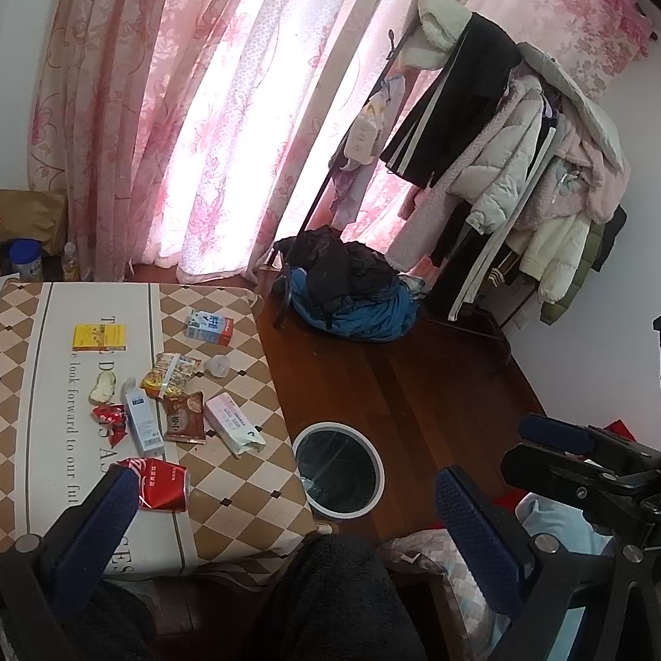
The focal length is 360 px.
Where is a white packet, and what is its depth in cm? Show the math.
Location: (232, 428)
Opposite edges: (210, 399), (250, 448)
Size in the image = √((250 - 210)² + (448 - 399)²) = 63 px
True size ≈ 10.0 cm
Distance from the camera = focal length × true size / size in the image = 360 × 10.0 / 63 = 57.1 cm
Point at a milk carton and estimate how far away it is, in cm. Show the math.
Location: (209, 327)
Opposite edges: (187, 324), (232, 330)
Size in the image = √((232 - 187)² + (330 - 324)²) = 45 px
True size ≈ 8.6 cm
Distance from the camera = focal length × true size / size in the image = 360 × 8.6 / 45 = 68.8 cm
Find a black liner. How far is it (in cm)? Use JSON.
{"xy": [338, 470], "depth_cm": 92.9}
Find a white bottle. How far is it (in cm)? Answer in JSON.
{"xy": [142, 425], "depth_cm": 49.0}
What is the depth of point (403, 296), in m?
1.376
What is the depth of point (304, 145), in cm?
103.8
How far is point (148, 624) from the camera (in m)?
0.467
